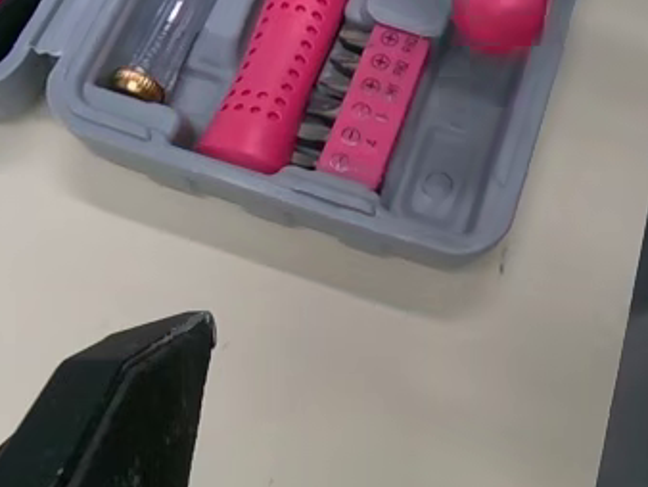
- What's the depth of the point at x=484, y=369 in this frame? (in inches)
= 7.4
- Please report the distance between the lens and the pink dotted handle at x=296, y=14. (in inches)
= 7.9
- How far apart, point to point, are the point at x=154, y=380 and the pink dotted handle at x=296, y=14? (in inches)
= 5.6
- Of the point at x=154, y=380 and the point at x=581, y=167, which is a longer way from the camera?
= point at x=581, y=167
